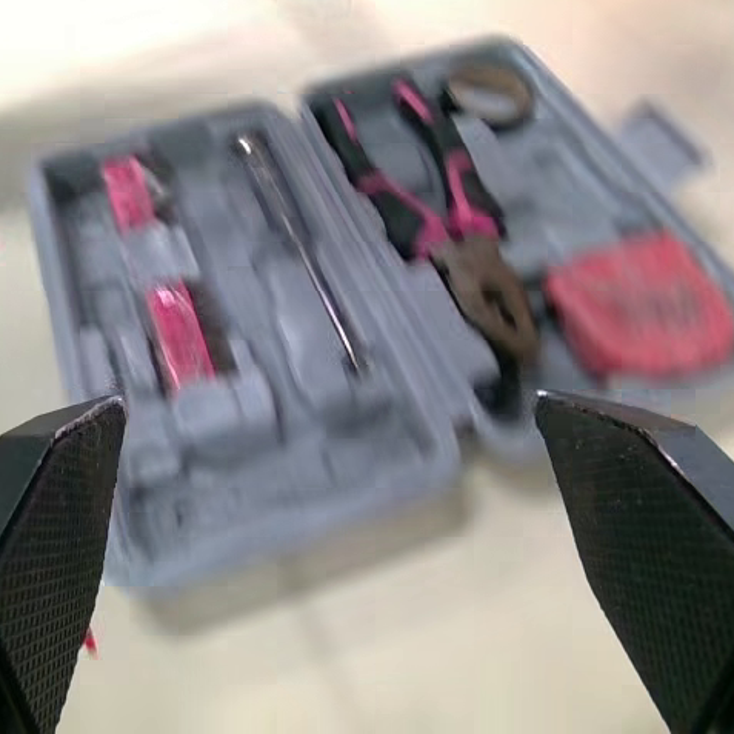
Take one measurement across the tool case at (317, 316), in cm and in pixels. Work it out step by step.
Physical size ≈ 24.6 cm
Edge pixels: (65, 383), (684, 220)
Size in the image = √((684 - 65)² + (383 - 220)²) = 640 px
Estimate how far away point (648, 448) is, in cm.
7.1
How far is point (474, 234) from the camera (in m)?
0.241
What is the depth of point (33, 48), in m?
0.351
